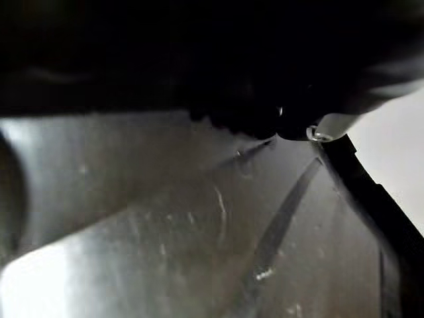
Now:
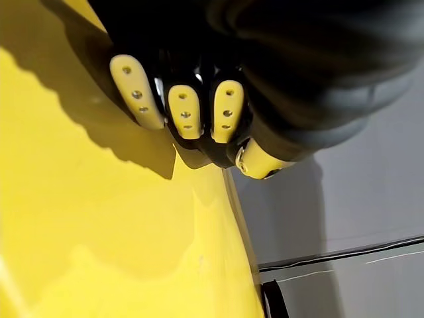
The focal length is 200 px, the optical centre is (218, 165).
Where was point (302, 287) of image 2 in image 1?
out of view
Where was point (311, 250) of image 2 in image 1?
out of view
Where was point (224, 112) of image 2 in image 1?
moved
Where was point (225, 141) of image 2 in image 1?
moved
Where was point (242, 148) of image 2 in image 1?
on the gripper
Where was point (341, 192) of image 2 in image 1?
out of view
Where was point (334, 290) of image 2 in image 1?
out of view
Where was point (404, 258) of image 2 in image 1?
out of view
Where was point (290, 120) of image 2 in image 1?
on the gripper
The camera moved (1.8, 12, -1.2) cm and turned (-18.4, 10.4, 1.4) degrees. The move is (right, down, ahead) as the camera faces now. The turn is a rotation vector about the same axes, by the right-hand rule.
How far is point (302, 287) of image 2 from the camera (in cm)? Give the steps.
Match in image 1: out of view, so can't triangulate
Depth by eye ≈ 65.3 cm
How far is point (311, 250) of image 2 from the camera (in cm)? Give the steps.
Match in image 1: out of view, so can't triangulate
Depth by eye ≈ 64.1 cm
